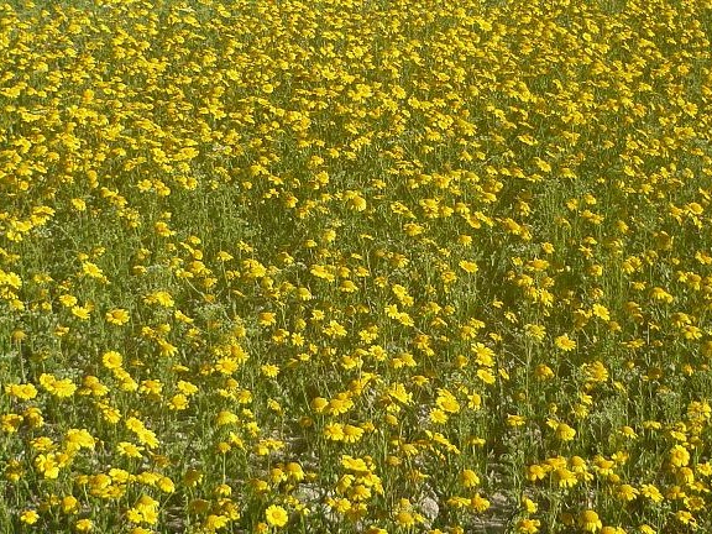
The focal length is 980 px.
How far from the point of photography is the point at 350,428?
4.85 meters

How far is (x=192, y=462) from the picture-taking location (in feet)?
16.2

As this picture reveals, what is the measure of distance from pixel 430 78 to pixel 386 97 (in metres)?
0.91

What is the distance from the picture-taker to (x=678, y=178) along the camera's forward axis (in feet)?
26.6

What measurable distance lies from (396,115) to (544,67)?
2396 millimetres

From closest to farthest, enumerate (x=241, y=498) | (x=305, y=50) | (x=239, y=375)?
(x=241, y=498) < (x=239, y=375) < (x=305, y=50)

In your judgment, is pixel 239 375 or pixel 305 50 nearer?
pixel 239 375

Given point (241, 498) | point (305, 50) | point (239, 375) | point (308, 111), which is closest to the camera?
point (241, 498)

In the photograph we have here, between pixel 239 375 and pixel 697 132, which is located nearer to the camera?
pixel 239 375

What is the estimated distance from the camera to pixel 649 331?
6357mm

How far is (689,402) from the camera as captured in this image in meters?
5.72

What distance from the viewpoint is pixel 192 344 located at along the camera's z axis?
570cm

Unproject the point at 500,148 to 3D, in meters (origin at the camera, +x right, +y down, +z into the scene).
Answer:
(1.26, -1.03, 8.61)

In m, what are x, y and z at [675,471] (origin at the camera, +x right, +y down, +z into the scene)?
(1.58, 1.01, 4.87)

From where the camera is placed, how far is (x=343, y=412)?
4.93 metres

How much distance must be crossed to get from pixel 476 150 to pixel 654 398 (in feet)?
10.9

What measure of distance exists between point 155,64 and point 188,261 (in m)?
3.13

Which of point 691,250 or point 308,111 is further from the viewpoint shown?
point 308,111

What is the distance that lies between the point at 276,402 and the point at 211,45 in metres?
6.30

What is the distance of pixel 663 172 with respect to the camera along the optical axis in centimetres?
784

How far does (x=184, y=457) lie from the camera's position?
4880mm

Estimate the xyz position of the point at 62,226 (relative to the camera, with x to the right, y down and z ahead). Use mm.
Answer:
(-2078, -284, 6975)

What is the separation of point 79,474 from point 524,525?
2.12 m
